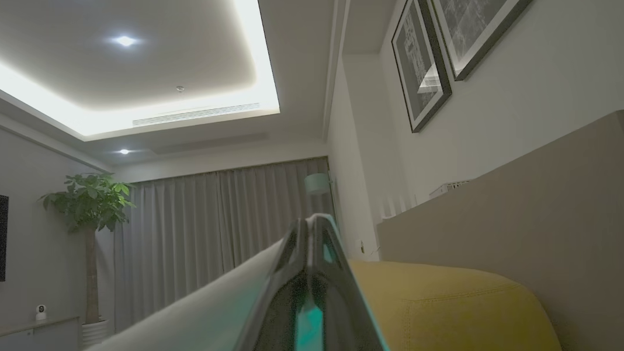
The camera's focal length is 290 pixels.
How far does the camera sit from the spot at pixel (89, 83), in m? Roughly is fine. roughly 2.71 m
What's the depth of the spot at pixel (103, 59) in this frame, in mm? roughly 2457 mm
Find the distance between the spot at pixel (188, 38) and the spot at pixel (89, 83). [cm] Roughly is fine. roughly 117 cm
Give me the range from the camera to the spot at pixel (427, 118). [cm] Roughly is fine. roughly 153 cm
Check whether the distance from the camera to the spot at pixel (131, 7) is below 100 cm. no
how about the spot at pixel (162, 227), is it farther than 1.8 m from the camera yes
